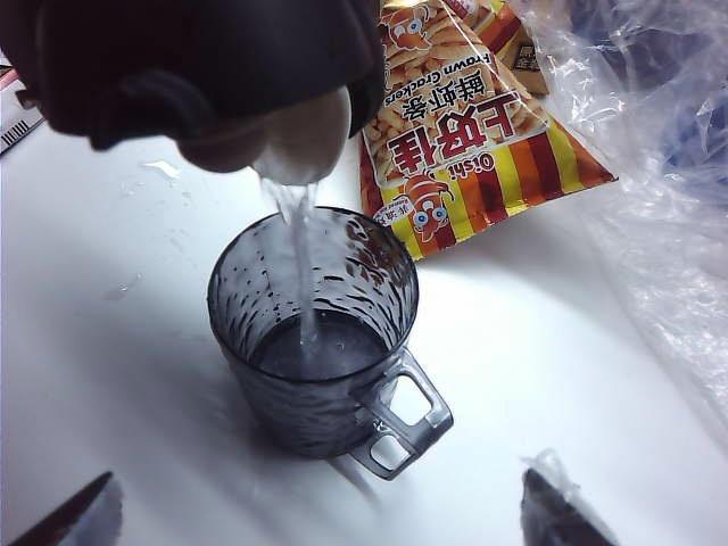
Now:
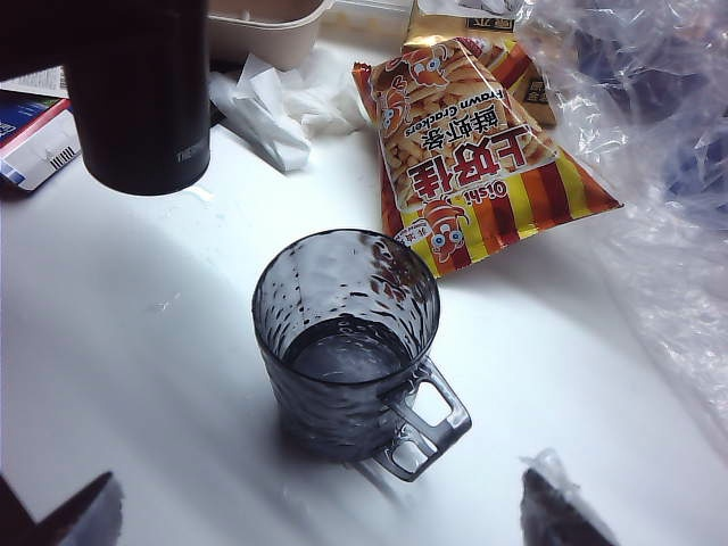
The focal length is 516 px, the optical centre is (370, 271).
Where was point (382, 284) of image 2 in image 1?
[358, 267]
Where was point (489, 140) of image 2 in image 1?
[475, 109]
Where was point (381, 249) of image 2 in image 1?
[355, 229]
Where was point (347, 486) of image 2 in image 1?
[322, 484]
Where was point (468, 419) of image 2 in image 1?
[449, 416]
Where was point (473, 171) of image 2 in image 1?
[458, 142]
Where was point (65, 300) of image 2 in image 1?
[17, 287]
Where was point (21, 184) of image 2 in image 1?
out of view
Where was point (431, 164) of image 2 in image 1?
[413, 135]
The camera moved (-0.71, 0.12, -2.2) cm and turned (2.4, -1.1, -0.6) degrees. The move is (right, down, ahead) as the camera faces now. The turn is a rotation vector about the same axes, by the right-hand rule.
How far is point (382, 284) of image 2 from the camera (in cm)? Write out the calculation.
Same point in image 1: (358, 267)
Lens distortion: small
With the camera's turn undone = (358, 267) rotated by (-2.4, 1.1, 0.6) degrees = (368, 289)
Shift in x = 368 - 382 = -14 px
Pixels from centre = 368 - 370 = -2 px
Depth = (focal length * move right - pixels from centre * move ahead) / shift = (516 * (-0.71) - (-2) * (-2.2)) / (-14) = (-366.36 - 4.4) / (-14) = -370.76 / (-14) = 26.5 cm
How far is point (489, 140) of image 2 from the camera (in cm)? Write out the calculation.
Same point in image 1: (475, 109)
Lens distortion: small
With the camera's turn undone = (475, 109) rotated by (-2.4, 1.1, 0.6) degrees = (486, 133)
Shift in y = 133 - 140 = -7 px, too small to triangulate
Depth by eye ~ 32.3 cm
